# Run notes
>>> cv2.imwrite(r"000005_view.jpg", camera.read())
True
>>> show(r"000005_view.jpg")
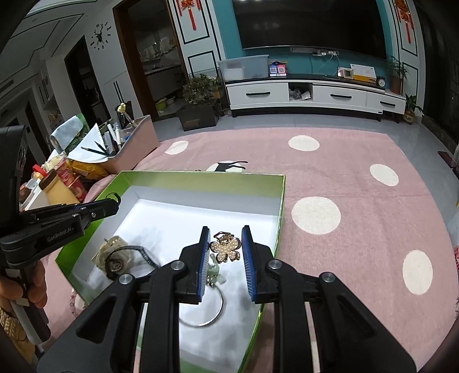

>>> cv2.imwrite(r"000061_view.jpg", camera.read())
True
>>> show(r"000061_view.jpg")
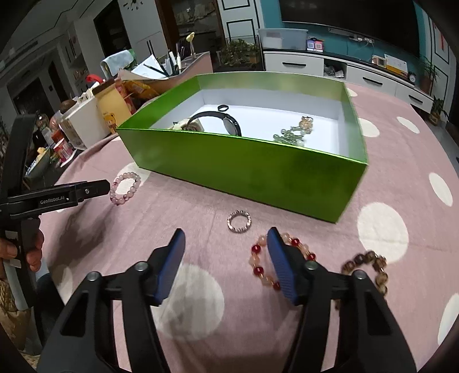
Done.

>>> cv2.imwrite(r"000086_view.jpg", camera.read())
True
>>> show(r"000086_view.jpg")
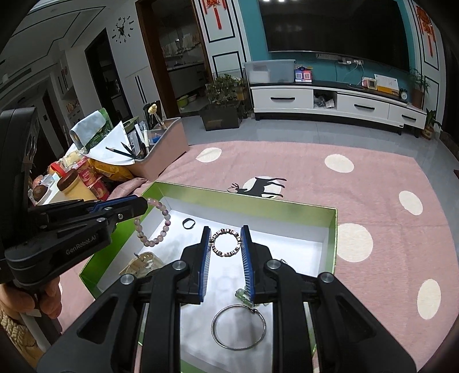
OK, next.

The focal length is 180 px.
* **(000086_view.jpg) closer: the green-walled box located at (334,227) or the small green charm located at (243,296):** green-walled box
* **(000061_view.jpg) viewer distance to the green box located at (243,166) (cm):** 13.9
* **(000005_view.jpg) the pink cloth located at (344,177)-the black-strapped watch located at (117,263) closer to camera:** black-strapped watch
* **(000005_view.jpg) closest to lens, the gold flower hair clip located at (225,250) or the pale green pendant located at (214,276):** gold flower hair clip
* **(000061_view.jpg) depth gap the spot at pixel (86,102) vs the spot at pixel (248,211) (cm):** 13.2
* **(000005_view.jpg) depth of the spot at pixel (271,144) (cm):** 38.1
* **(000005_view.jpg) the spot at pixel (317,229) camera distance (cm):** 20.3
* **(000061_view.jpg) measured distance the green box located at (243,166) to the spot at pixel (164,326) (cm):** 14.8
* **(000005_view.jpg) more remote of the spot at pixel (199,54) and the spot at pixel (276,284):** spot at pixel (199,54)
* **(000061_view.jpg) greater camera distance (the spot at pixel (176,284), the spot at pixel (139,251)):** spot at pixel (139,251)
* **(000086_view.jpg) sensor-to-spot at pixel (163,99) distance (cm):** 227.2
